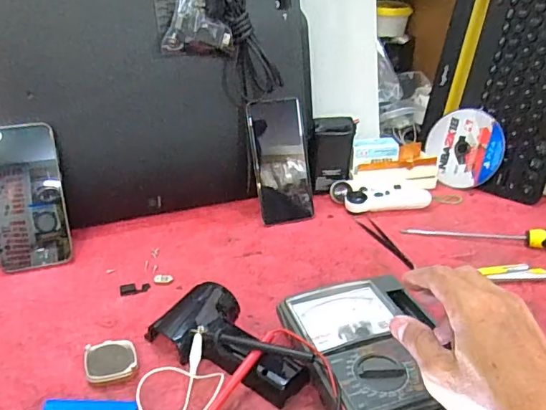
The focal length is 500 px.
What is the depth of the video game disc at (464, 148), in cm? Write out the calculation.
Edges: (424, 147), (505, 147)
Physical size parallel to the image plane ≈ 11.9 cm
Size in the image = 505 - 424 = 81 px
Distance from the camera = focal length · physical size / size in the image = 500 · 11.9 / 81 = 73.5 cm
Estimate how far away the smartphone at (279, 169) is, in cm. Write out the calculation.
Edges: (271, 99), (288, 222)
Physical size parallel to the image plane ≈ 16.4 cm
Size in the image = √((288 - 271)² + (222 - 99)²) = 124 px
Distance from the camera = focal length · physical size / size in the image = 500 · 16.4 / 124 = 66.1 cm
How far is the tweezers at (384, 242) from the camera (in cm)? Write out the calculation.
Edges: (358, 220), (414, 268)
Physical size parallel to the image plane ≈ 9.0 cm
Size in the image = √((414 - 358)² + (268 - 220)²) = 74 px
Distance from the camera = focal length · physical size / size in the image = 500 · 9.0 / 74 = 60.8 cm
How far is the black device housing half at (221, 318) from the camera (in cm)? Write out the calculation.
Edges: (175, 302), (281, 408)
Physical size parallel to the image plane ≈ 13.4 cm
Size in the image = √((281 - 175)² + (408 - 302)²) = 150 px
Distance from the camera = focal length · physical size / size in the image = 500 · 13.4 / 150 = 44.7 cm
